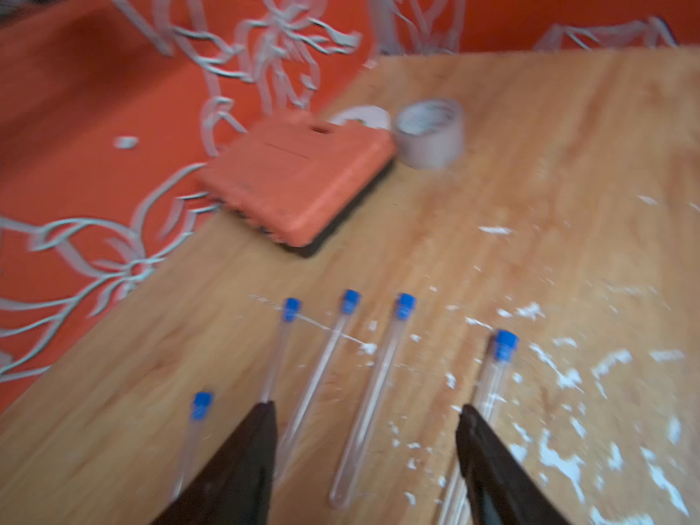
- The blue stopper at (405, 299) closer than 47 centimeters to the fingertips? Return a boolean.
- true
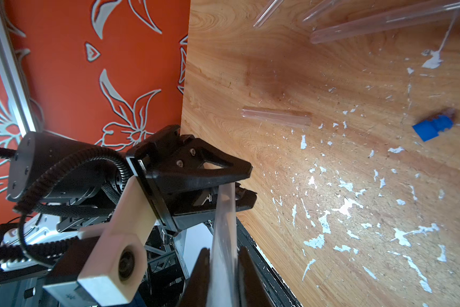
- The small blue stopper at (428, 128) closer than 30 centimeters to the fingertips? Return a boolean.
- true
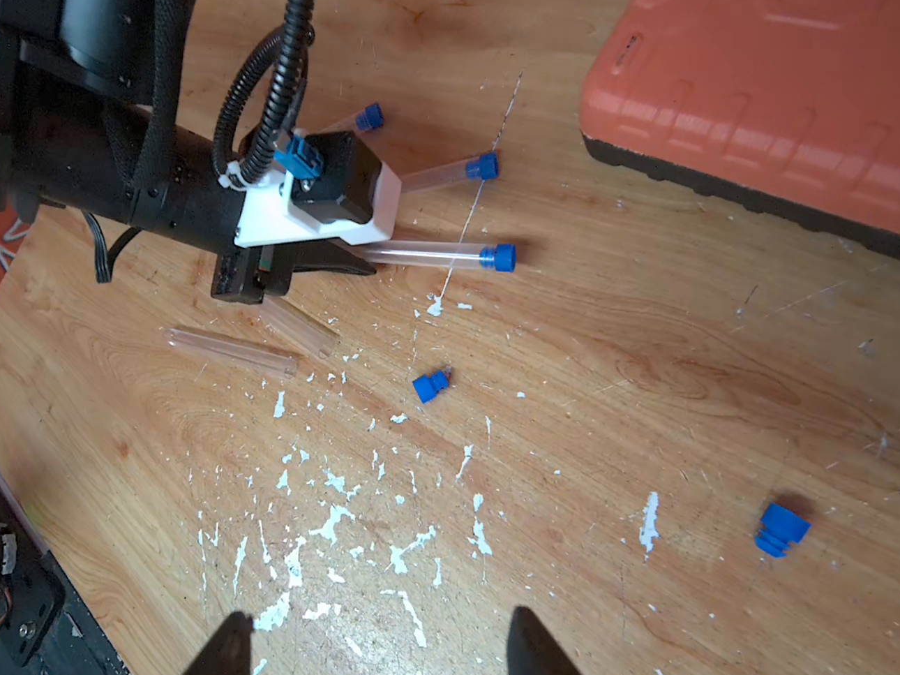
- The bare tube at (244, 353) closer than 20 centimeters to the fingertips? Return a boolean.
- false
